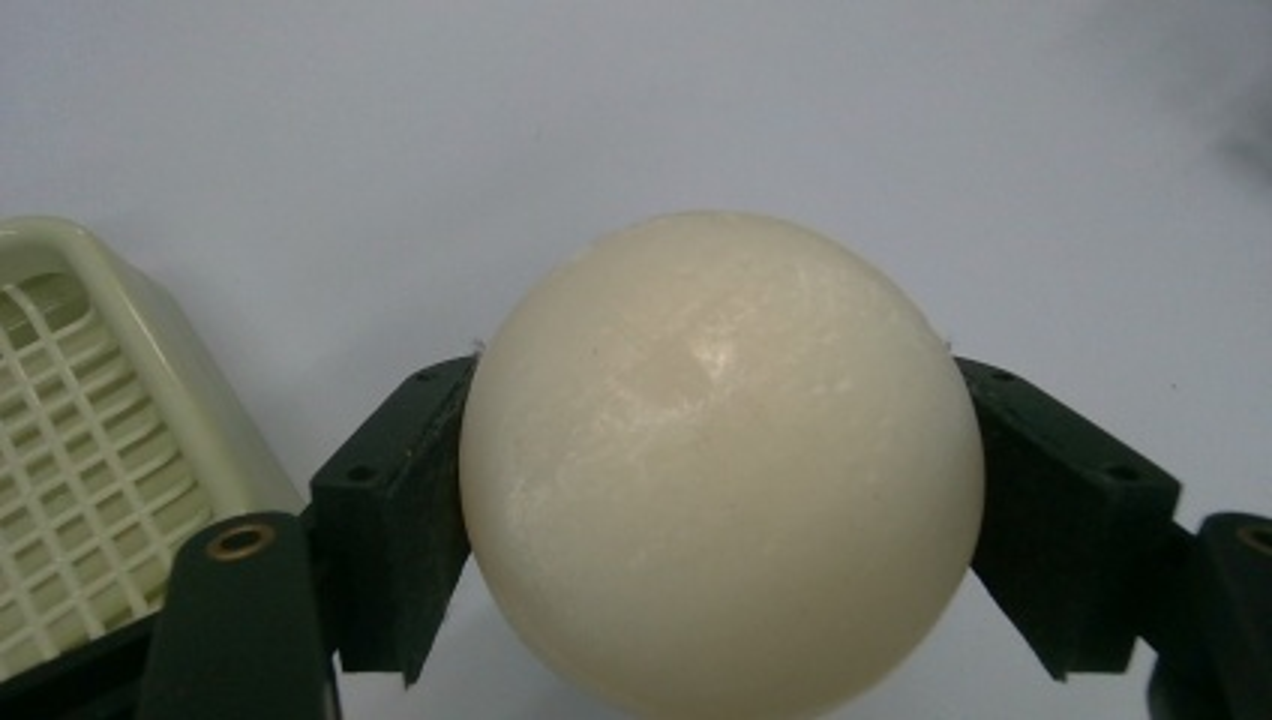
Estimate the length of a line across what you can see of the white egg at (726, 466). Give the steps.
Actual span ≈ 6.1 cm
Endpoints: (463, 466), (979, 466)
Span in the image = 979 − 463 = 516 px
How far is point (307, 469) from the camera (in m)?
0.17
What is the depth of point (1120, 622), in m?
0.07
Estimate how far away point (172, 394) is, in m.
0.15
